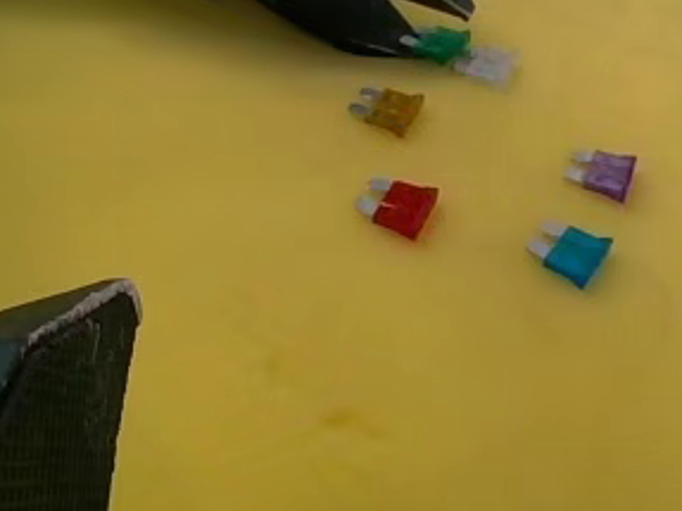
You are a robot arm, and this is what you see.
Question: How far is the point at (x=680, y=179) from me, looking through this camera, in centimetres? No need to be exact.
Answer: 28

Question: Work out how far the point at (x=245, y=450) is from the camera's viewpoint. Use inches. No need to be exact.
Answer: 8

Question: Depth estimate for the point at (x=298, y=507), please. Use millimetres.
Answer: 186

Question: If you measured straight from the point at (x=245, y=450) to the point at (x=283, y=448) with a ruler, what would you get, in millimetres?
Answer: 8

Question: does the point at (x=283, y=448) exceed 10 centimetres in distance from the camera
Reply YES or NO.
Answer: YES.

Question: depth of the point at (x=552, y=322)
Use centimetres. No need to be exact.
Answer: 23

